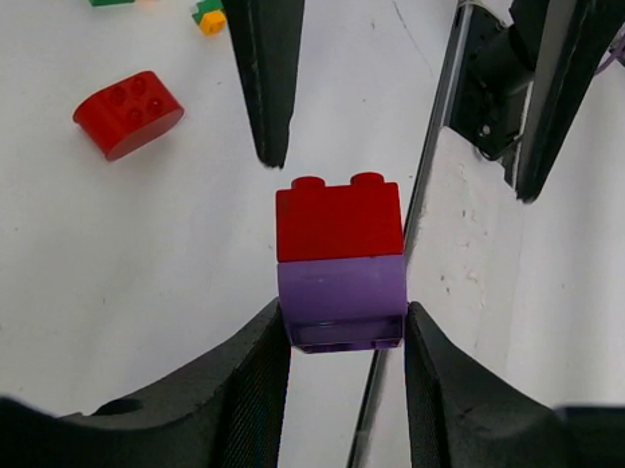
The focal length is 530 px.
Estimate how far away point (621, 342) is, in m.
0.62
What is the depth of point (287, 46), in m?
0.14
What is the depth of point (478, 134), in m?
0.55
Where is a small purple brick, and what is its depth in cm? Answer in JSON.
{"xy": [341, 305], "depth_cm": 12.8}
